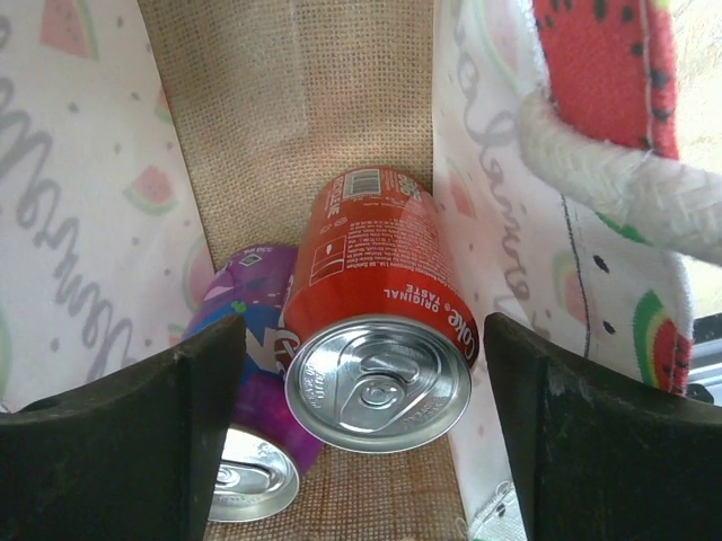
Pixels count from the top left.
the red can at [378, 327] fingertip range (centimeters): 3.6
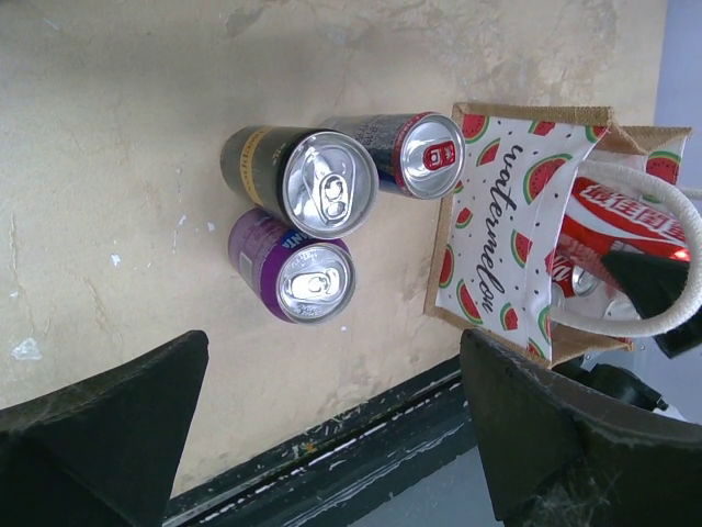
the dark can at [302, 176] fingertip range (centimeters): 9.3
